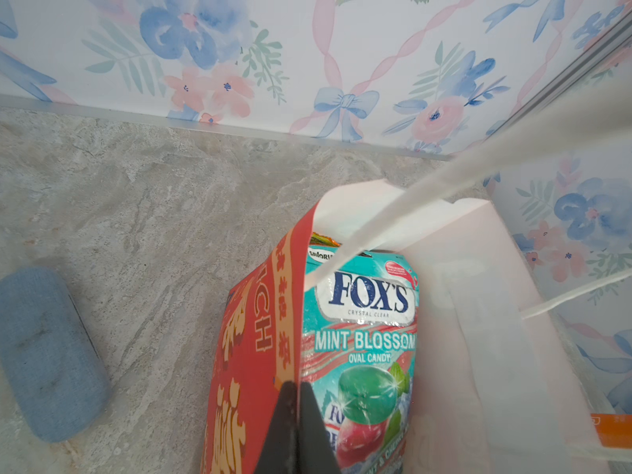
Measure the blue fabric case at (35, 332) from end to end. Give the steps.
Actual size ≈ 15.7 cm
Endpoints: (9, 275), (81, 429)
Size in pixels = √((81 - 9)² + (429 - 275)²) = 170 px
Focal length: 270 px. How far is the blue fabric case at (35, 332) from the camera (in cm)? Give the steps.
Depth = focal length · actual size / size in pixels = 270 · 15.7 / 170 = 24.9 cm
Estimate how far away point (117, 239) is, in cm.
34.0
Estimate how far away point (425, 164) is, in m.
0.688
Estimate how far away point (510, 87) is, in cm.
62.3
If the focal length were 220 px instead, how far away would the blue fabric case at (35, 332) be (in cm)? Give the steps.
Depth = focal length · actual size / size in pixels = 220 · 15.7 / 170 = 20.3 cm
